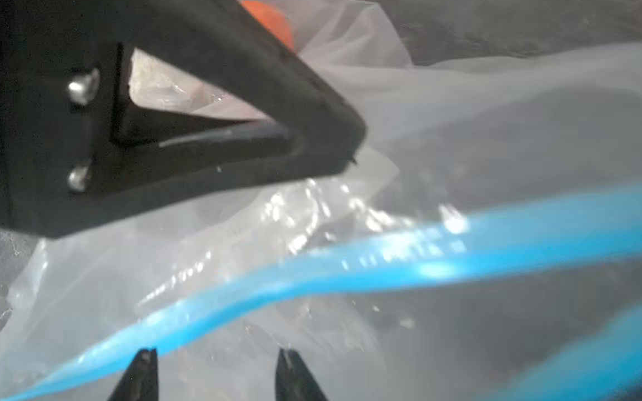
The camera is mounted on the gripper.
What is the distance between pixel (24, 160) and pixel (93, 174), measured point to point? Report lengths in cm. Answer: 1.5
Checking: how far is pixel (276, 103) from pixel (50, 0)? Report lengths in cm. Answer: 4.4
Give me the direct distance from pixel (131, 173) to pixel (45, 125). Report lengths in cm. Answer: 2.6
What's the range from the camera to pixel (24, 160)? Report lengths in cm. Answer: 6.0
how much further is pixel (131, 173) than pixel (45, 125) from the cam
Report lengths in cm. Answer: 2.5
